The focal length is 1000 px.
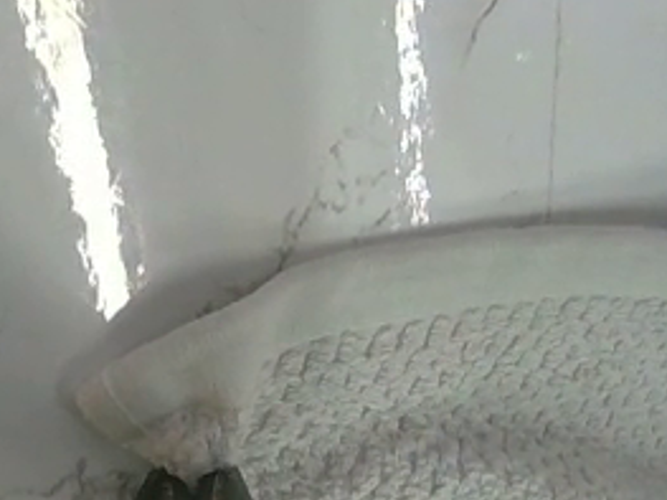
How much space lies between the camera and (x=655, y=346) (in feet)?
0.614

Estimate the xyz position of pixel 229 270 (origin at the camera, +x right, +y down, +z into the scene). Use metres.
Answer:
(-0.015, 0.003, 0.139)

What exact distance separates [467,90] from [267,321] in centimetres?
4.3

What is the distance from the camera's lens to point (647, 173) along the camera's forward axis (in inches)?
6.83

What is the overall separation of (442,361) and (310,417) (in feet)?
0.080

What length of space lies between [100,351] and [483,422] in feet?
0.234

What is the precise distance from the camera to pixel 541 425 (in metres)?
0.180

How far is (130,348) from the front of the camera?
5.30 inches

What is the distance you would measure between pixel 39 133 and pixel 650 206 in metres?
0.106

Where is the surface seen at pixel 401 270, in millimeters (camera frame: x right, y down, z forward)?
(10, 3, 153)

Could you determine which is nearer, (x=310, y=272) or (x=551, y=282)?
(x=310, y=272)

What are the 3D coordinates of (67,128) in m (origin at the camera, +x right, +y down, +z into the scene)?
(-0.032, -0.015, 0.119)

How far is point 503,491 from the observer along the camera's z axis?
178 millimetres

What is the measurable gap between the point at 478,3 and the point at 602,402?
0.263ft

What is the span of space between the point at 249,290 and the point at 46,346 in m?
0.030

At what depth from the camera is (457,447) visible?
0.558 ft

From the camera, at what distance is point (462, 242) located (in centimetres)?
15.7

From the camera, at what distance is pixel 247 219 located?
13.7cm

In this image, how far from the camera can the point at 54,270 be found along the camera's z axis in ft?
0.409
